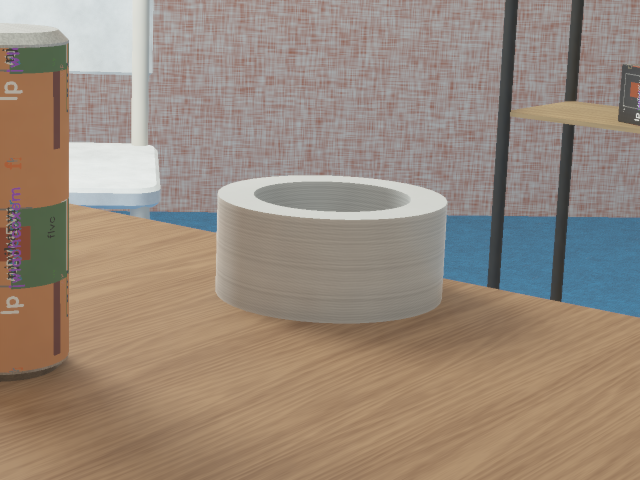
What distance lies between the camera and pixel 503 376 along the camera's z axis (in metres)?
0.605

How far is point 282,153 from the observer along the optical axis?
13.918 ft

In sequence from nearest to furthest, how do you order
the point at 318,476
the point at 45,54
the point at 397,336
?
the point at 318,476 < the point at 45,54 < the point at 397,336

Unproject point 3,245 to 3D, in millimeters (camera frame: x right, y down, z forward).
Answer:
(-119, 2, 559)

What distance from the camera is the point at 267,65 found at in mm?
4181

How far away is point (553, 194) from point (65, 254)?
386.6 cm

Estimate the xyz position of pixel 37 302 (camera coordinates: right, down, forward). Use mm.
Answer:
(-108, 24, 571)

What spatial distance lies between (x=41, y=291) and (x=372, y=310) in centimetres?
16.8

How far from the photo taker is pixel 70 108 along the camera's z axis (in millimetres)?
4143

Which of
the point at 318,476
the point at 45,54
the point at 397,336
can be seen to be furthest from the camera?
the point at 397,336

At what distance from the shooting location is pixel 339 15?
4174 mm

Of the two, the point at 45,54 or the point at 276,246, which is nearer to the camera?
the point at 45,54

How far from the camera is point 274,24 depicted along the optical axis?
415.8 centimetres

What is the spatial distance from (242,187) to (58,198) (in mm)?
170

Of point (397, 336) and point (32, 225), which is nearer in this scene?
point (32, 225)

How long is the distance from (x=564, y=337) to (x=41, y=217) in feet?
0.796

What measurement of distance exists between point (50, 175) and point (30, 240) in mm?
26

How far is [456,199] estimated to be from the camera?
433.3cm

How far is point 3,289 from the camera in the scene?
0.563m

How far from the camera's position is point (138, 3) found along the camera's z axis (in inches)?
96.47

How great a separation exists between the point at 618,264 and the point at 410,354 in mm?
3257

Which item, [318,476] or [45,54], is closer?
[318,476]

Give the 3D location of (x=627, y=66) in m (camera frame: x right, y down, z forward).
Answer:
(0.389, -0.219, 1.880)
